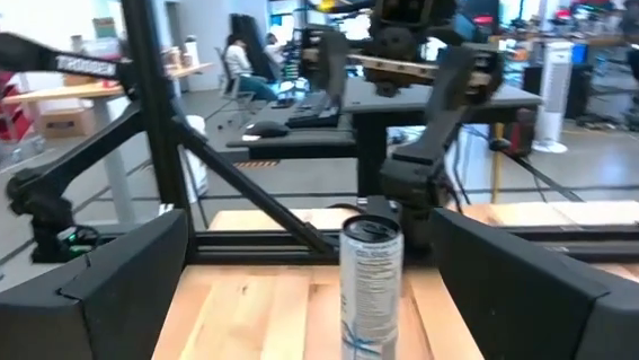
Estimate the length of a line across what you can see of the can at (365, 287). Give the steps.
True size ≈ 5.3 cm
Edge pixels: (342, 287), (400, 287)
Apparent size = 400 - 342 = 58 px
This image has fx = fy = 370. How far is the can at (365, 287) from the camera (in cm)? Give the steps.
Distance = focal length * true size / apparent size = 370 * 5.3 / 58 = 33.8 cm
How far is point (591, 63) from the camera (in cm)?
350.7
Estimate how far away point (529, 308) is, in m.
0.070
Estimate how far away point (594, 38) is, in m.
3.572
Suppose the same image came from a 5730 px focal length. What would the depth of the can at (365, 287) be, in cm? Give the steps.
Distance = focal length * true size / apparent size = 5730 * 5.3 / 58 = 523.6 cm
